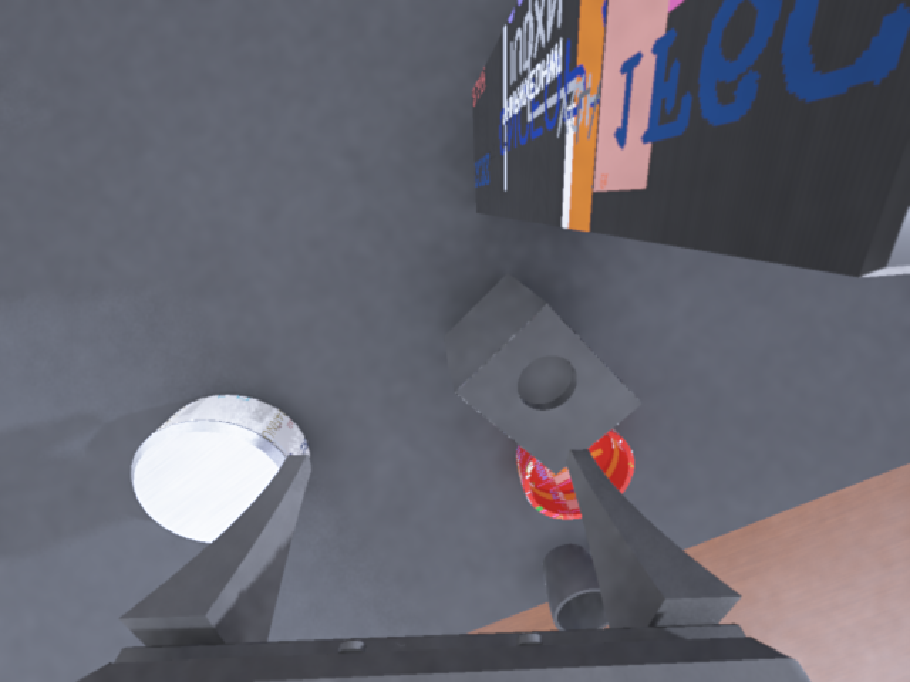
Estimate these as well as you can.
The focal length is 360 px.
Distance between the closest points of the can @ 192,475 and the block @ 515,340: 4.1 in
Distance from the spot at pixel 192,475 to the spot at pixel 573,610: 11.2 in
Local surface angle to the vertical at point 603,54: 0 degrees
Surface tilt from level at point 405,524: 0 degrees
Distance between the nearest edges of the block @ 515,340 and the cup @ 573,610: 5.3 in
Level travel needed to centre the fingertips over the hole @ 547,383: 2.0 in
